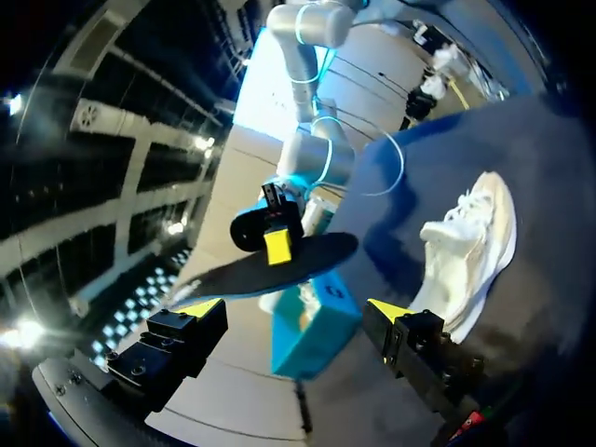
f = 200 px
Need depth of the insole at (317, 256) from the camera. Approximately 7.3 inches.
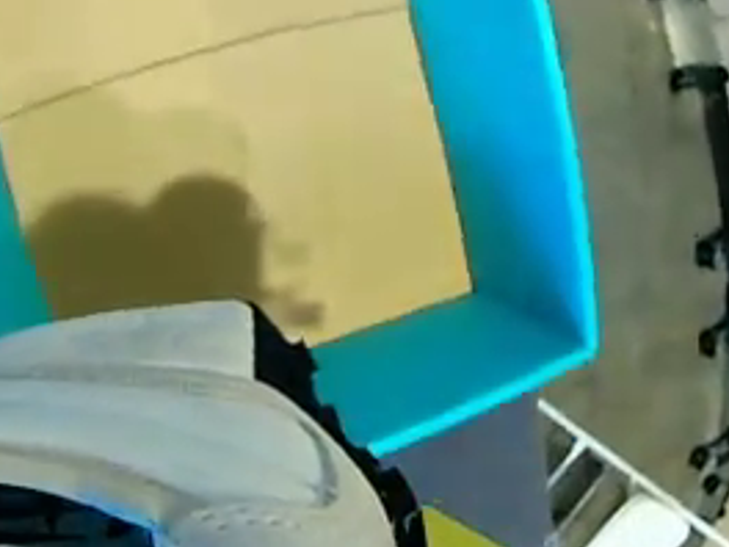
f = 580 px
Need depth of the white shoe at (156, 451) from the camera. Approximately 3.2 inches.
